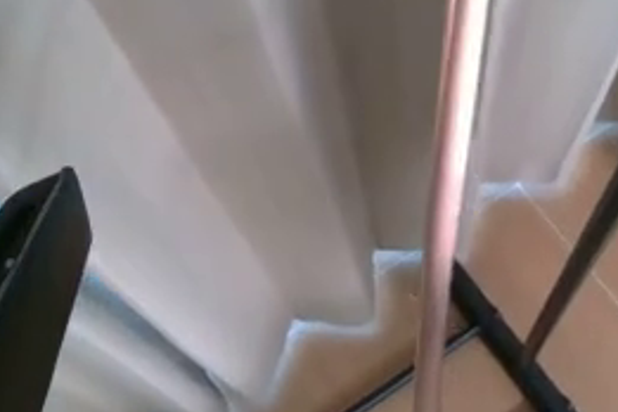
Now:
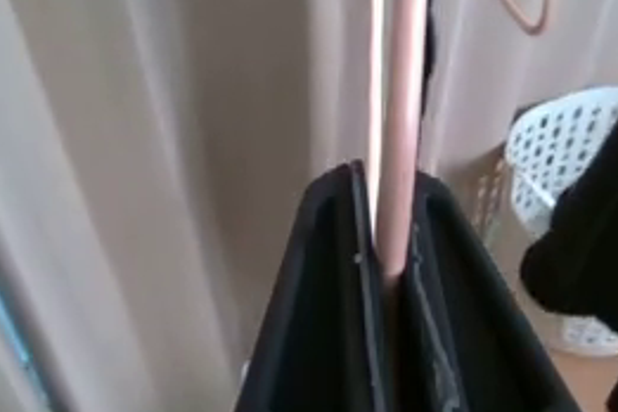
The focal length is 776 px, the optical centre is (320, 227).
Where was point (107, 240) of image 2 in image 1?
[227, 192]
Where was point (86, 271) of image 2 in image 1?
[204, 229]
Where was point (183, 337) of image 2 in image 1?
[313, 260]
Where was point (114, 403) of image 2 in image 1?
[241, 329]
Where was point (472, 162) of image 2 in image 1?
out of view
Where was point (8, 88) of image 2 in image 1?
[89, 75]
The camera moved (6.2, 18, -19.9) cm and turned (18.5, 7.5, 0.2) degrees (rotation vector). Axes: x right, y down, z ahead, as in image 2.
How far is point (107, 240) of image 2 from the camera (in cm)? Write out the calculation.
Same point in image 1: (227, 192)
Lens distortion: small
Corrected for the turn = (227, 192) rotated by (-18.5, -7.5, -0.2) degrees = (115, 452)
Parallax in y = 452 - 240 = 212 px
Pixels from centre = 452 - 227 = 225 px
Depth = (focal length * move down - pixels from centre * move ahead) / parallax = (776 * 18 - 225 * (-19.9)) / 212 = (13968 - (-4477.5)) / 212 = 18445.5 / 212 = 87.0 cm
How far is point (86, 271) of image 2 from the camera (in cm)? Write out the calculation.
Same point in image 1: (204, 229)
Lens distortion: small
Corrected for the turn = (204, 229) rotated by (-18.5, -7.5, -0.2) degrees = (87, 494)
Parallax in y = 494 - 271 = 223 px
Pixels from centre = 494 - 227 = 267 px
Depth = (focal length * move down - pixels from centre * move ahead) / parallax = (776 * 18 - 267 * (-19.9)) / 223 = (13968 - (-5313.3)) / 223 = 19281.3 / 223 = 86.5 cm
